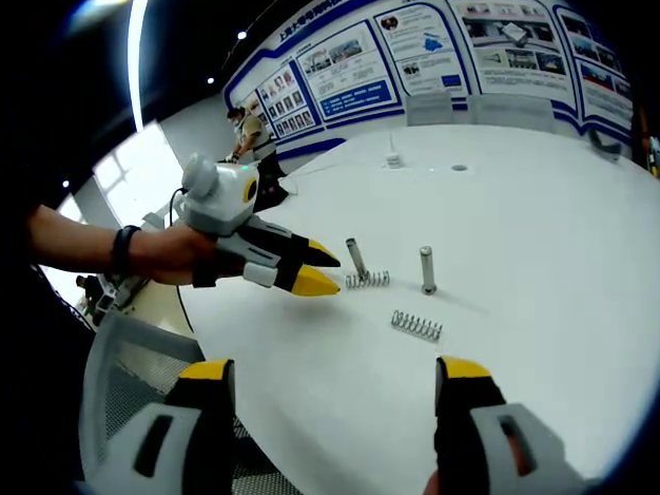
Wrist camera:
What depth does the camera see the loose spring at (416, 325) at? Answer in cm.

19.2

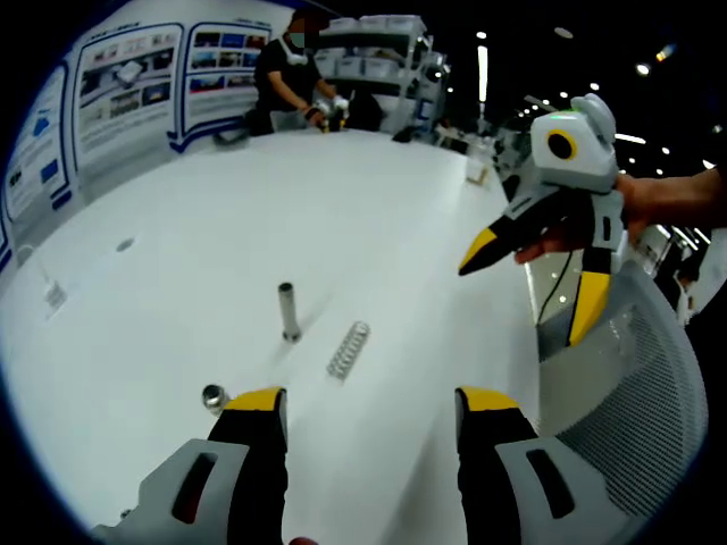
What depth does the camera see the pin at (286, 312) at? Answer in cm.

17.2

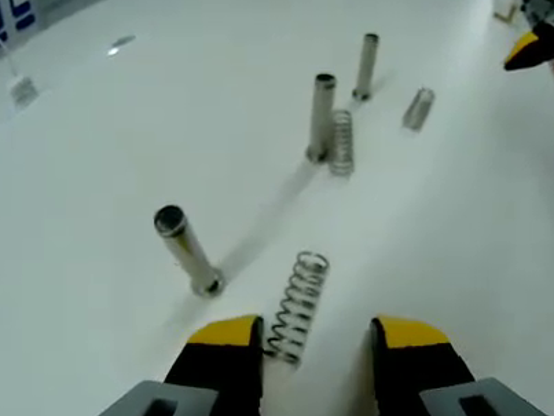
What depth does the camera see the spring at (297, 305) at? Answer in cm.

13.2

